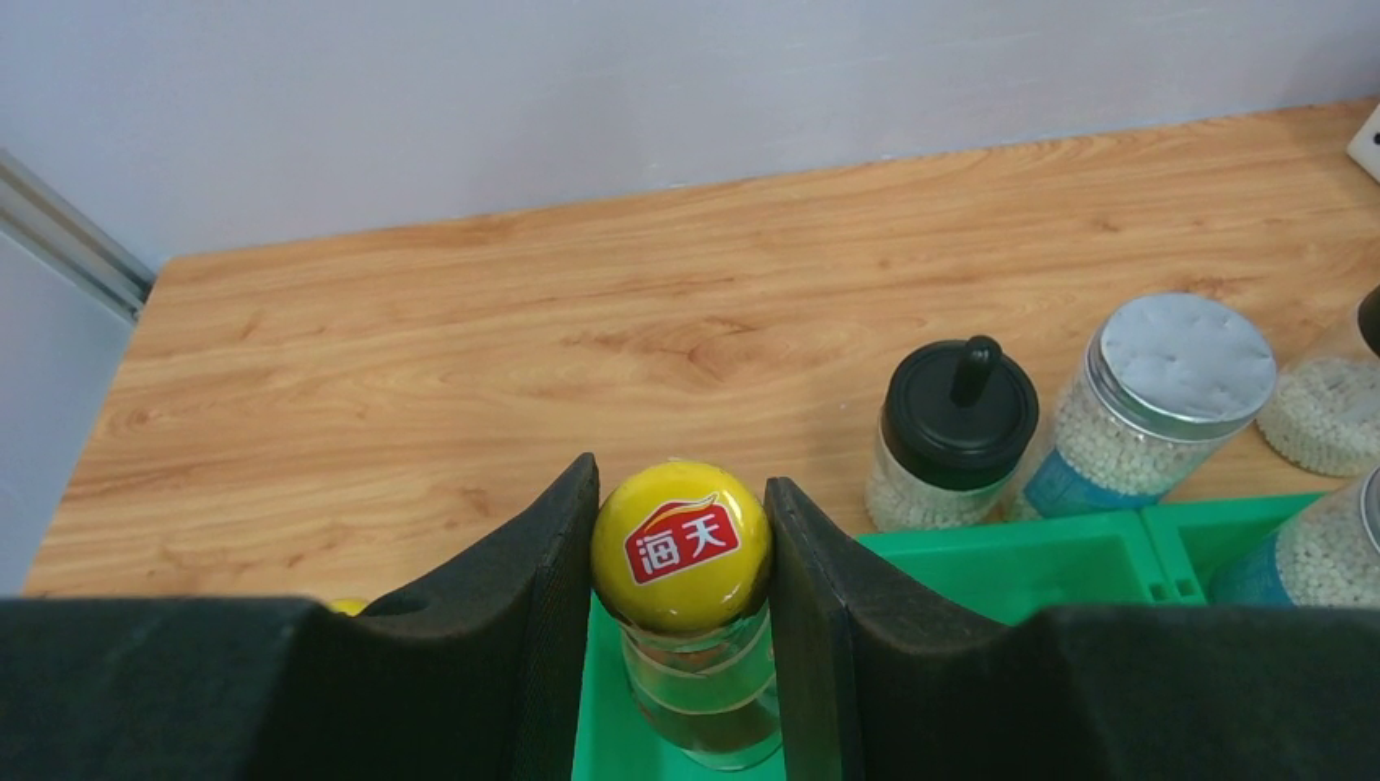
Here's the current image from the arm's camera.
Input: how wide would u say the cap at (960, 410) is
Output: approximately 59 millimetres
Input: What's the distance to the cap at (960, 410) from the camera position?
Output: approximately 288 millimetres
